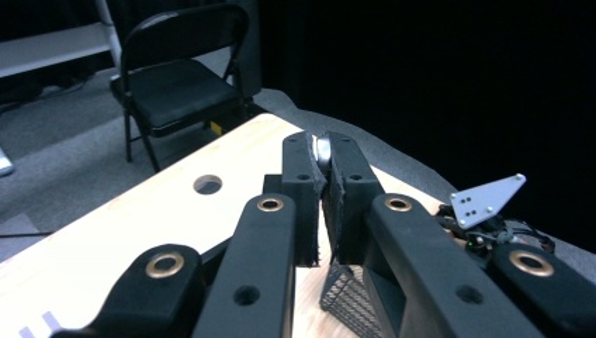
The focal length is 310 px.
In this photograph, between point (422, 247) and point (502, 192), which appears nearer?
point (422, 247)

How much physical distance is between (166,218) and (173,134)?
1273mm

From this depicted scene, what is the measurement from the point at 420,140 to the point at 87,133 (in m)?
1.672

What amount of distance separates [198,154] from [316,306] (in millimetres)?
357

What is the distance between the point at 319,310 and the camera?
1.280 ft

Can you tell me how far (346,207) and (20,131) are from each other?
2075 millimetres

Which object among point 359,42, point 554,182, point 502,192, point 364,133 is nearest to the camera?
point 502,192

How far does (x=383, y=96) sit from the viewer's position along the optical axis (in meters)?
1.331

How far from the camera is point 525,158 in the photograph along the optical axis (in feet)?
3.522

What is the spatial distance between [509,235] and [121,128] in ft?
5.876

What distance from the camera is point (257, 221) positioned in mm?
69

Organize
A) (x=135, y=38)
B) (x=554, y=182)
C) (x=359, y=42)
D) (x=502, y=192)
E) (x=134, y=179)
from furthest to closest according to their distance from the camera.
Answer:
(x=134, y=179) → (x=359, y=42) → (x=554, y=182) → (x=135, y=38) → (x=502, y=192)

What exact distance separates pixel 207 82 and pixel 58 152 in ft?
2.856

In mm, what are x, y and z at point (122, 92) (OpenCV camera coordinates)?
(-552, -242, 962)

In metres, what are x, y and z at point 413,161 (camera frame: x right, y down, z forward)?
(0.581, -0.036, 1.505)

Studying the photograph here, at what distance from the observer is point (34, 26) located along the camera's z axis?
64.60 inches

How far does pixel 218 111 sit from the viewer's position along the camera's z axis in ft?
3.929

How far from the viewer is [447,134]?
4.044 feet

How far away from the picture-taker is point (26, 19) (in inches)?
63.08

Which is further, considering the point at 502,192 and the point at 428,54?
the point at 428,54

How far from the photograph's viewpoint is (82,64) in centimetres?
191.8

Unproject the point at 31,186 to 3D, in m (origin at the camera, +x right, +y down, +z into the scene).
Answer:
(-1.146, 0.078, 1.304)

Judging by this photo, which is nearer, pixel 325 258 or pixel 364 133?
pixel 325 258
